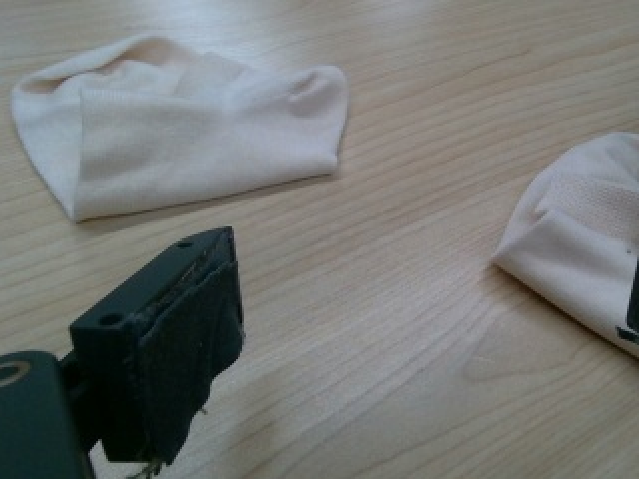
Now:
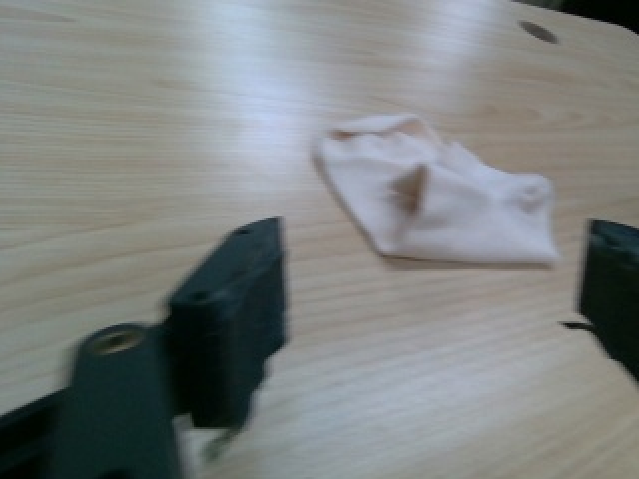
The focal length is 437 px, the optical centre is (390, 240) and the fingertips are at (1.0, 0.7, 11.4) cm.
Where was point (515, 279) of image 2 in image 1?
[276, 206]
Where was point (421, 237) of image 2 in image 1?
[104, 188]
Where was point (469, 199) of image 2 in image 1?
[180, 121]
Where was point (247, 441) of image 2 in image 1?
out of view
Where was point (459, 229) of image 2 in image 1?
[170, 164]
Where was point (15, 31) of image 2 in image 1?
out of view
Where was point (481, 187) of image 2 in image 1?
[211, 101]
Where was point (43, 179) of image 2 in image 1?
out of view
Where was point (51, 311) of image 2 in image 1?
out of view
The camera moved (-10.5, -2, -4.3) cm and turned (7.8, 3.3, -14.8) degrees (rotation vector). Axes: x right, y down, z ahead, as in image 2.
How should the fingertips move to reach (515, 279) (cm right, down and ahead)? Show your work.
Same point in image 1: (276, 206)
Lens distortion: small
Corrected for the turn = (276, 206) rotated by (-7.8, -3.3, 14.8) degrees = (255, 233)
Parallax in x = 255 - 515 = -260 px
Pixels from centre = 255 - 390 = -135 px
Depth = (focal length * move right - pixels from centre * move ahead) / parallax = (437 * (-10.5) - (-135) * (-4.3)) / (-260) = (-4588.5 - 580.5) / (-260) = -5169 / (-260) = 19.9 cm
Right of the camera = (x - centre x) * depth / focal length = (515 - 390) * 19.9 / 437 = 5.7 cm
Down from the camera = (y - centre y) * depth / focal length = (279 - 240) * 19.9 / 437 = 1.8 cm
From the fingertips = (right, down, depth) - fingertips = (5.7, 1.8, 19.9) - (1.0, 0.7, 11.4) = (4.7, 1.1, 8.5) cm
Between the fingers? no
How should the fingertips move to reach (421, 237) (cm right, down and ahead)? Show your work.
Same point in image 1: (104, 188)
Lens distortion: small
Corrected for the turn = (104, 188) rotated by (-7.8, -3.3, 14.8) degrees = (89, 170)
Parallax in x = 89 - 421 = -332 px
Pixels from centre = 89 - 390 = -301 px
Depth = (focal length * move right - pixels from centre * move ahead) / parallax = (437 * (-10.5) - (-301) * (-4.3)) / (-332) = (-4588.5 - 1294.3) / (-332) = -5882.8 / (-332) = 17.7 cm
Right of the camera = (x - centre x) * depth / focal length = (421 - 390) * 17.7 / 437 = 1.3 cm
Down from the camera = (y - centre y) * depth / focal length = (237 - 240) * 17.7 / 437 = -0.1 cm
From the fingertips = (right, down, depth) - fingertips = (1.3, -0.1, 17.7) - (1.0, 0.7, 11.4) = (0.3, -0.8, 6.3) cm
Between the fingers? no
